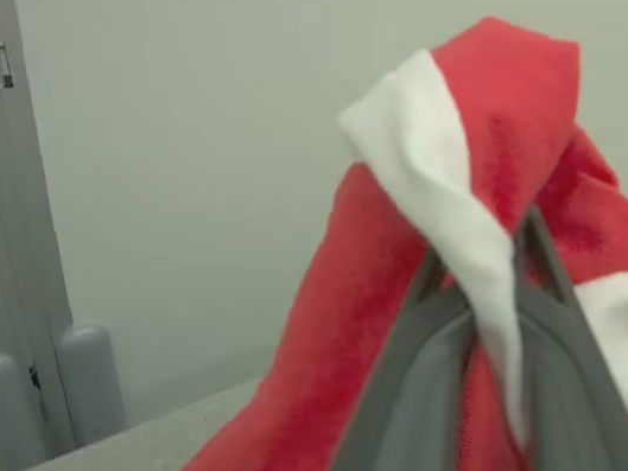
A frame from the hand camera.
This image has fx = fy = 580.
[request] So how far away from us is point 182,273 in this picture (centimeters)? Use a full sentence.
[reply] Point 182,273 appears at a camera distance of 60.4 cm.
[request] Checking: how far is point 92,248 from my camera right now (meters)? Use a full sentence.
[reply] The camera sees point 92,248 at a depth of 0.552 m.
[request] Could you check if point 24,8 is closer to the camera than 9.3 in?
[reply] No.
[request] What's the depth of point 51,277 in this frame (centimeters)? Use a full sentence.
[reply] From the viewpoint of this photo, point 51,277 is 55.1 cm away.
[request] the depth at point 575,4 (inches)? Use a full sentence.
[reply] The camera is separated from point 575,4 by 26.5 in.
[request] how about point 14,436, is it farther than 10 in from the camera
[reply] Yes.
